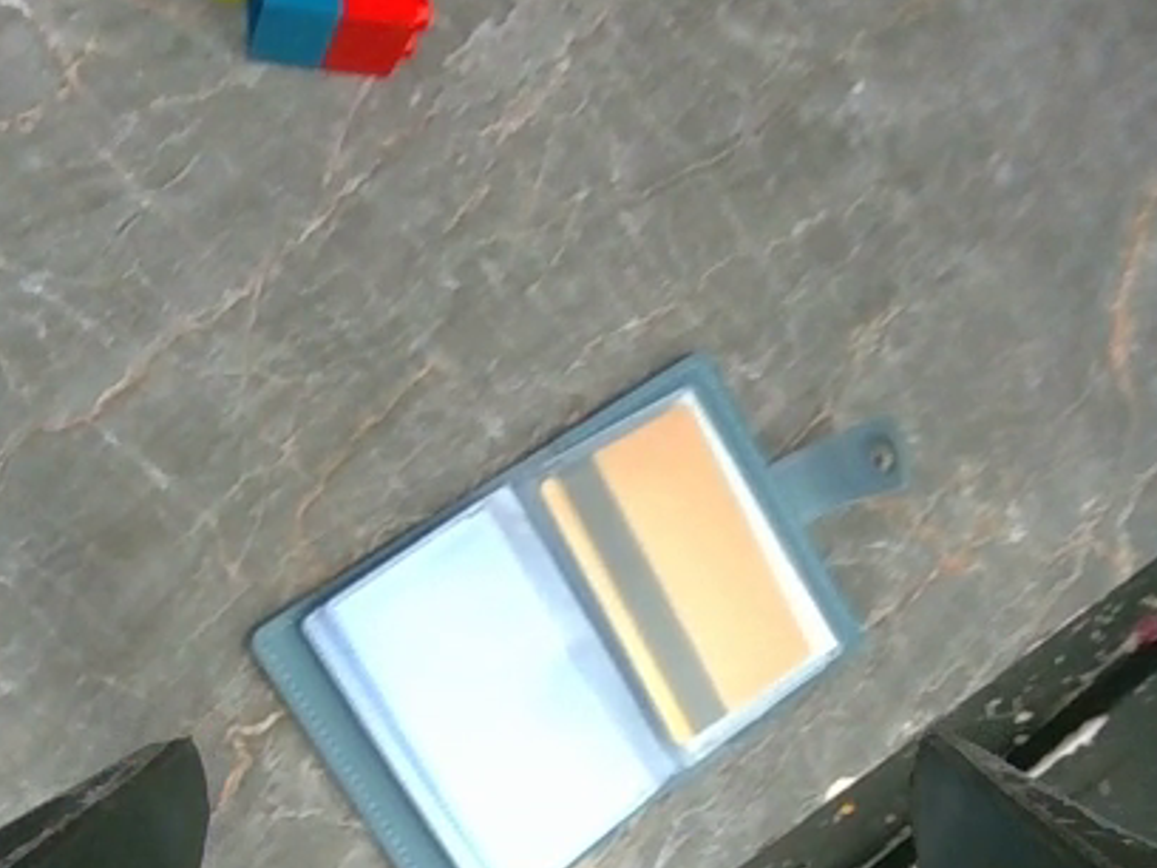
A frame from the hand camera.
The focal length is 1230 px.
[request] For a 0.2 meters opening, is the light-blue folding card holder narrow enough?
[reply] Yes.
[request] The light-blue folding card holder — depth? Roughly is fine.
[reply] 0.34 meters.
